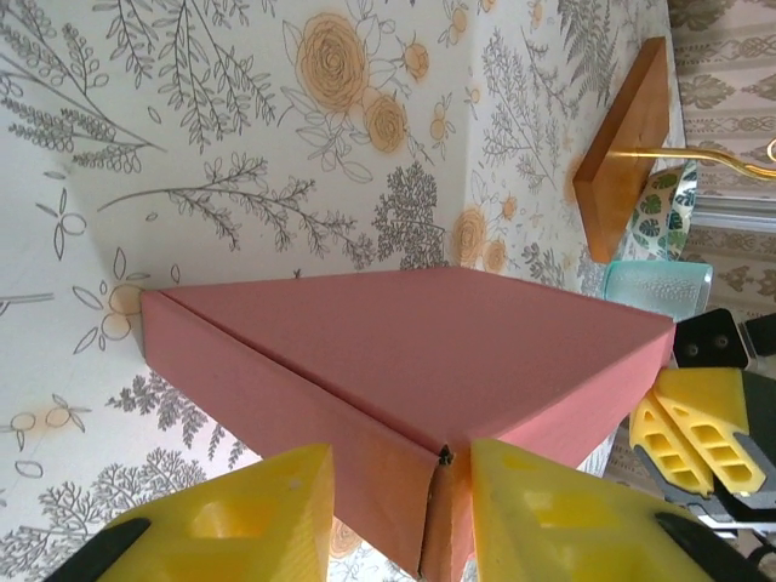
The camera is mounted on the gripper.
[INFO] the brown-orange board at pixel x=610, y=181 lateral displacement relative to the gripper: 20.6 centimeters right.
[INFO] vertical aim offset for the paper box at pixel x=400, y=366, gripper frame: 0.1 centimeters up.
[INFO] approach-axis distance from the gripper tips to the brown-orange board at pixel x=610, y=181: 38.3 centimeters.
